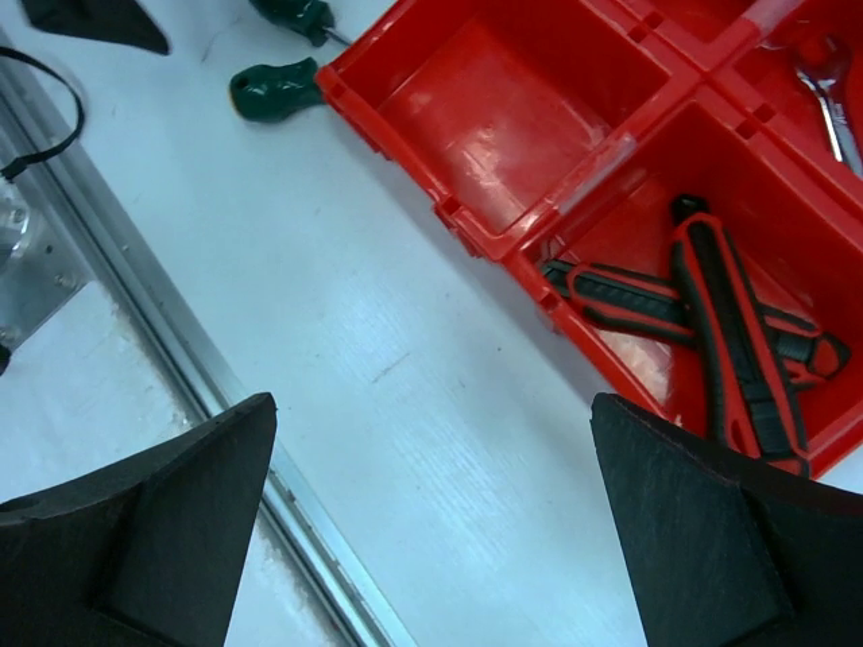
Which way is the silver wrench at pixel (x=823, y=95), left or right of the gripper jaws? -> right
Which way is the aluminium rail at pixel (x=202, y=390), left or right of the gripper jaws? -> left
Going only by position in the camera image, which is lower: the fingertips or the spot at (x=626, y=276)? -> the fingertips
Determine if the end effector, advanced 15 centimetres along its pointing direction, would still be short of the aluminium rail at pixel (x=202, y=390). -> no
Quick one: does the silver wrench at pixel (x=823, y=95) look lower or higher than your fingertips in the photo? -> higher
